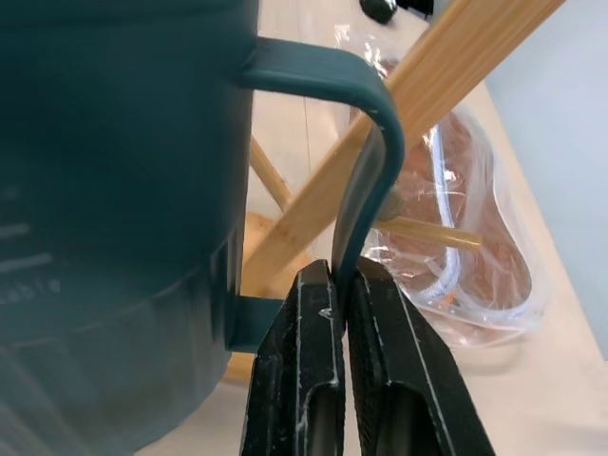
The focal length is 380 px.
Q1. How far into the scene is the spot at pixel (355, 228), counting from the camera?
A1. 7.7 centimeters or so.

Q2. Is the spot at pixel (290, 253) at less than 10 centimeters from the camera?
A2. no

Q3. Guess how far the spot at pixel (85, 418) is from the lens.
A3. Maybe 8.6 centimeters.

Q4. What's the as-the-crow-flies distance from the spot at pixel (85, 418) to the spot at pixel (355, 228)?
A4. They're about 7.6 centimeters apart.

